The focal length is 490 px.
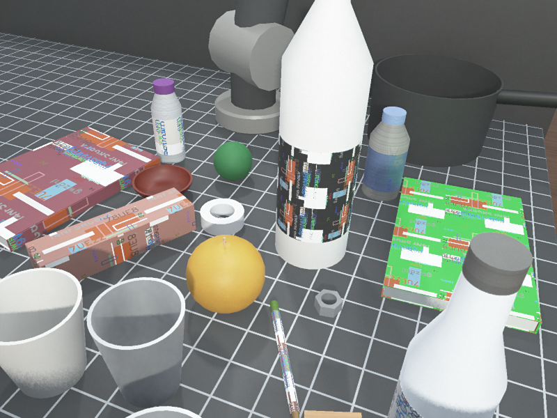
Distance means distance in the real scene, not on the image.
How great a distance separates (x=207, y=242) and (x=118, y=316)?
0.115 m

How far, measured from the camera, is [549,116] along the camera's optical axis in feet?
2.911

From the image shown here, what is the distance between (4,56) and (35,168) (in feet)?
1.902

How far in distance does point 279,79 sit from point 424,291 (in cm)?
44.8

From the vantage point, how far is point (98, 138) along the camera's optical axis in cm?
77.1

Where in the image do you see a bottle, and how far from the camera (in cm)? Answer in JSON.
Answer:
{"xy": [386, 156], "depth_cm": 64.6}

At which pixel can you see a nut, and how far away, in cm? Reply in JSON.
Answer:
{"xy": [328, 308], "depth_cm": 50.3}

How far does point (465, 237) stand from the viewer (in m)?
0.597

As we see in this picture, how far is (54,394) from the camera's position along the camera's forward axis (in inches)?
16.74

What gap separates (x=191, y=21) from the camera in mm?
1045

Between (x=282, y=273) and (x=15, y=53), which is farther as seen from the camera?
(x=15, y=53)

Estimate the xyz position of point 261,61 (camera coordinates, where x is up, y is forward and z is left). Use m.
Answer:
(0.232, 0.767, 0.027)

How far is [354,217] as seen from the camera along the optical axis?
2.145 ft

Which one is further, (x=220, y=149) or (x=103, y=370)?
(x=220, y=149)

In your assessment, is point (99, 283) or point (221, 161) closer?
point (99, 283)

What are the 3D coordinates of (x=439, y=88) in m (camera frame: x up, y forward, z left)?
(0.219, 0.886, -0.293)

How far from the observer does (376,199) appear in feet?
2.260

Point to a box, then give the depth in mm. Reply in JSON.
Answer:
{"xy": [115, 235], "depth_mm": 544}

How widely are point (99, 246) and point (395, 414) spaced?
36.0 centimetres

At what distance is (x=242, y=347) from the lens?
1.560 feet
